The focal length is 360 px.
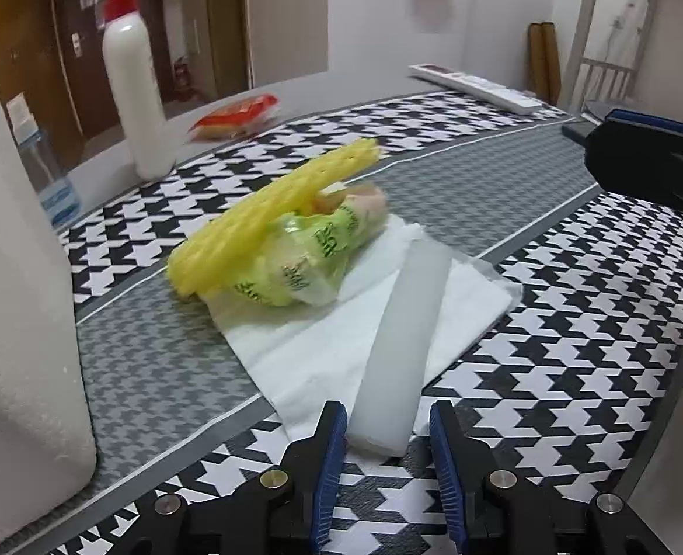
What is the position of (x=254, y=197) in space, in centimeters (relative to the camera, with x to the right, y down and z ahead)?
(-3.9, -3.6, 15.5)

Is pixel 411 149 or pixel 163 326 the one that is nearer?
pixel 163 326

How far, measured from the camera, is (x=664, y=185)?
0.056 meters

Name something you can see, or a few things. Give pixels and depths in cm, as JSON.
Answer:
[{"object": "white foam strip", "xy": [402, 344], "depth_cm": 14.2}, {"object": "tissue sheet", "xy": [325, 356], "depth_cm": 14.4}]

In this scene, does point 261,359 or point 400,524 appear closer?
point 400,524

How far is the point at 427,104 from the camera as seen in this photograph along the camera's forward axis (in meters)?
0.362

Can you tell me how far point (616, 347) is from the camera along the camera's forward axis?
0.139m

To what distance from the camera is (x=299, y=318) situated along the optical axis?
0.516 ft

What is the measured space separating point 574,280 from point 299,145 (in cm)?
23.2

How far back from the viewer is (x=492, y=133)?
308 mm

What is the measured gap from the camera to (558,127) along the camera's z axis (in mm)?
344

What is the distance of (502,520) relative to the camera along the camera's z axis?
56mm

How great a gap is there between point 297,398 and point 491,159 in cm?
24.3

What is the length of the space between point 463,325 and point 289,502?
11.2 cm

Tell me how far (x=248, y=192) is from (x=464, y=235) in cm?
14.7

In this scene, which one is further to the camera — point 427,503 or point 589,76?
point 589,76

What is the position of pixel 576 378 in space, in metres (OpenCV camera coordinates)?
(0.104, 0.043, 0.131)

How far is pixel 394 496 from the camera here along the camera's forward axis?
106mm
